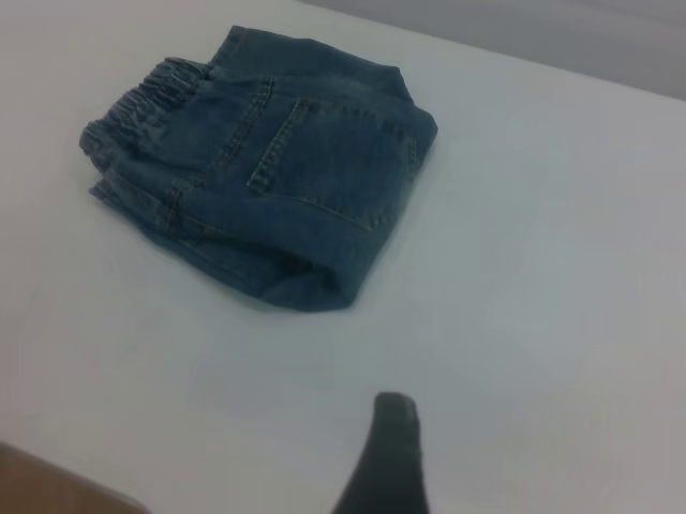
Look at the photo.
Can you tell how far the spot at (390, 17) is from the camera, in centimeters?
Depth: 81.2 cm.

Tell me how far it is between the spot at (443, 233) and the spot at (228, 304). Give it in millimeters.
roughly 196 mm

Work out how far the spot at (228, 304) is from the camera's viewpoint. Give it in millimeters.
About 524 mm from the camera.

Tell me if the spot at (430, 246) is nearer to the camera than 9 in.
nope

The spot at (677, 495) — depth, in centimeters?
43.9 cm.

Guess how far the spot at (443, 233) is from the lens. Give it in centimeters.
Depth: 57.3 cm.

